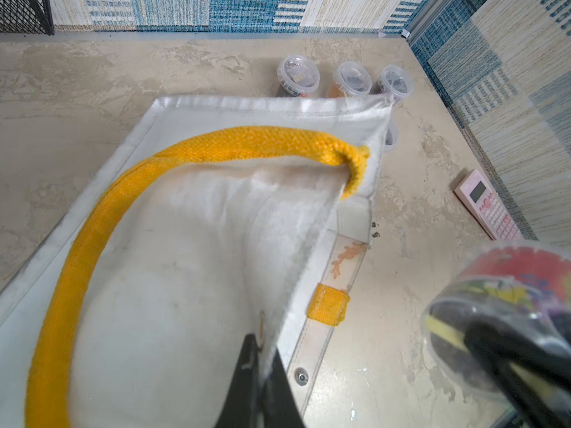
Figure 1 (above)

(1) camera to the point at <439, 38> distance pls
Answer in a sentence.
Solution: The distance between the lens and the point at <439, 38> is 0.674 meters.
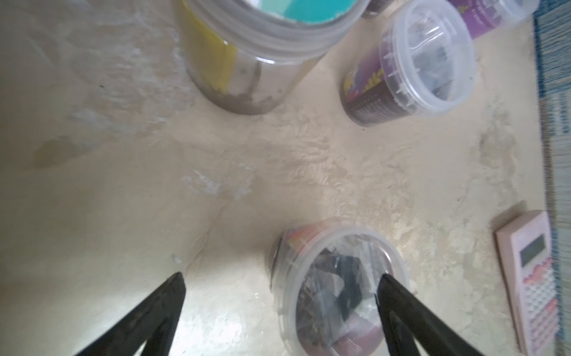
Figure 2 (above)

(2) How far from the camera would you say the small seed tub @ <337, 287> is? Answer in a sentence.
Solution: The range from the camera to the small seed tub @ <337, 287> is 0.099 meters.
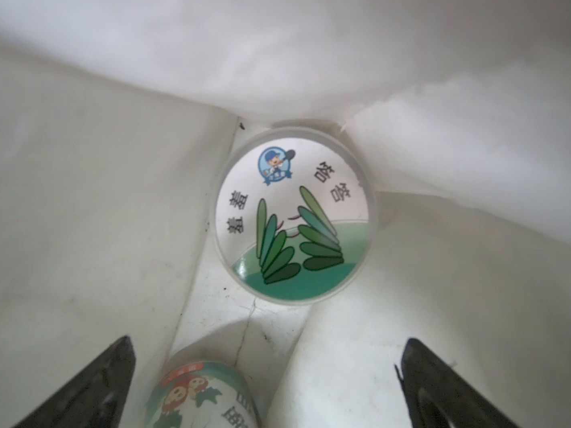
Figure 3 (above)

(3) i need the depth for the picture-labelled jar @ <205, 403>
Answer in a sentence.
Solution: From the lens, the picture-labelled jar @ <205, 403> is about 0.167 meters away.
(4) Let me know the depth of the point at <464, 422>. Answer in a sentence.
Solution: From where the picture was taken, the point at <464, 422> is about 0.071 meters away.
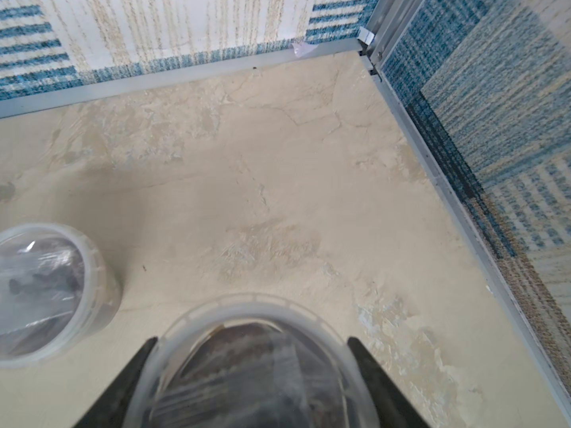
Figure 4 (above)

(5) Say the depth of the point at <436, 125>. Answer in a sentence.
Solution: Relative to the camera, the point at <436, 125> sits at a depth of 0.345 meters.
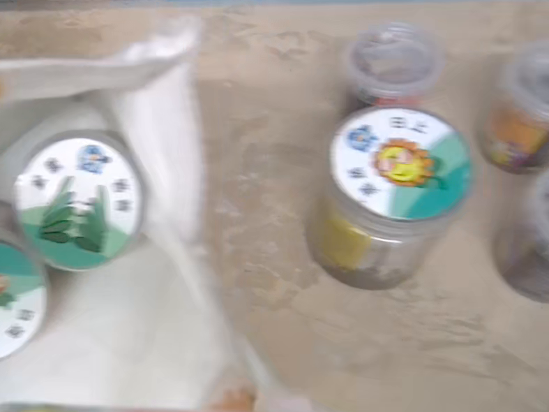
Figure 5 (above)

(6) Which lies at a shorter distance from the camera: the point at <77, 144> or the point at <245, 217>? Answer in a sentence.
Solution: Of the point at <77, 144> and the point at <245, 217>, the lower depth value goes to the point at <77, 144>.
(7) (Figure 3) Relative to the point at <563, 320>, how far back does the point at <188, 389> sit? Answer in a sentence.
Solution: The offset in depth of the point at <188, 389> relative to the point at <563, 320> is 0.031 meters.
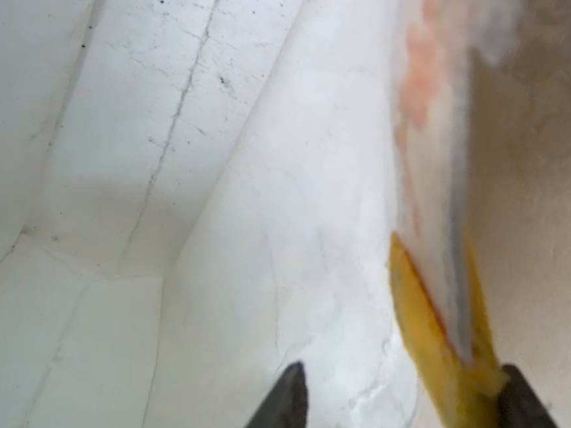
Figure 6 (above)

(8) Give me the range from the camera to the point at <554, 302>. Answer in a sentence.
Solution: Measured from the camera, the point at <554, 302> is 0.167 meters away.
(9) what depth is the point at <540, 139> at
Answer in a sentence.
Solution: The range from the camera to the point at <540, 139> is 0.165 meters.
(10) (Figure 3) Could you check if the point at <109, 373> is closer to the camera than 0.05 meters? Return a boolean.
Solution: False
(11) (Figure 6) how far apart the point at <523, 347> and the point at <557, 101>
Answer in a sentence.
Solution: Between the point at <523, 347> and the point at <557, 101>, the distance is 0.098 meters.
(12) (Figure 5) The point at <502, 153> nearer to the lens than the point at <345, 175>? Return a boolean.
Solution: False
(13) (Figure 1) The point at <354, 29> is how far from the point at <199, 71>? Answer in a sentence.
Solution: A string stretched from the point at <199, 71> to the point at <354, 29> would measure 0.440 meters.
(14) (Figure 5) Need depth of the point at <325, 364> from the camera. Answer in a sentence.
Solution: The camera sees the point at <325, 364> at a depth of 0.331 meters.
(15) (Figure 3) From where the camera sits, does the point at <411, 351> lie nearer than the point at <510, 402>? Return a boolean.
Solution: True
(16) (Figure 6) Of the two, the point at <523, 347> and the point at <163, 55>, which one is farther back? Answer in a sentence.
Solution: Comparing the point at <523, 347> with the point at <163, 55>, the object at greater depth is the point at <163, 55>.
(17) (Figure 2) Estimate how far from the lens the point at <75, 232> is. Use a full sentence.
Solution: The distance between the camera and the point at <75, 232> comes out to 0.111 meters.
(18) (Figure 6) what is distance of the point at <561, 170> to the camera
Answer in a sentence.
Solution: From the lens, the point at <561, 170> is about 0.160 meters away.
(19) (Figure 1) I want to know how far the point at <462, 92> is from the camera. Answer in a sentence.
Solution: Measured from the camera, the point at <462, 92> is 0.662 meters away.
